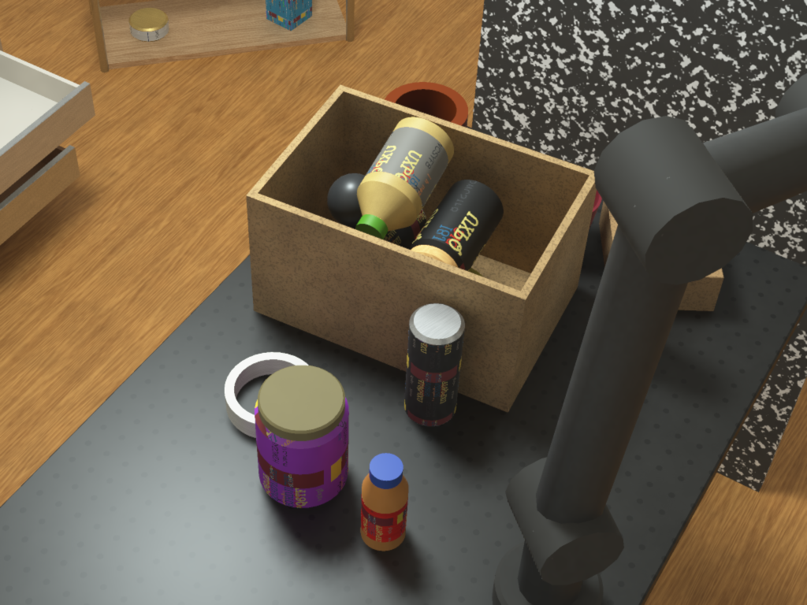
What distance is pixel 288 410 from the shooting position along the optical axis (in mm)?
1207

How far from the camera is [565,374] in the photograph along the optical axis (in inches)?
55.29

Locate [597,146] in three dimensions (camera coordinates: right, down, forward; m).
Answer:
(0.276, -0.221, 1.897)

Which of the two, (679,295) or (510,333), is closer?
(679,295)

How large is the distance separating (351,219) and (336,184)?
0.130 feet

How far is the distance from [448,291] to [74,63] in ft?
6.007

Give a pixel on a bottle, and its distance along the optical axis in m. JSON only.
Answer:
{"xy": [403, 176], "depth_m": 1.332}

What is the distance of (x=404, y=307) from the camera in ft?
4.361

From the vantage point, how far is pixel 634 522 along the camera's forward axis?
1282 mm

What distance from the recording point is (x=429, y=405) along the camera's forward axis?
1.321m

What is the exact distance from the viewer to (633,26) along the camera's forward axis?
68.29 inches

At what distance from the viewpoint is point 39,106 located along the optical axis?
234.7 centimetres

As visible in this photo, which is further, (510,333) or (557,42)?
(557,42)

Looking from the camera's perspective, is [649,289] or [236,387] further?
[236,387]

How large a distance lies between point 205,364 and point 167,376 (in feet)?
0.136

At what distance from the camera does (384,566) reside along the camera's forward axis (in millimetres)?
1239

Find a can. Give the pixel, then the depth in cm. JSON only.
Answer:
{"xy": [433, 364], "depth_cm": 127.4}

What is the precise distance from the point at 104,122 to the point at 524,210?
153.0 cm

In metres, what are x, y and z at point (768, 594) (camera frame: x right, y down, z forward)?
(0.562, 0.449, 2.054)
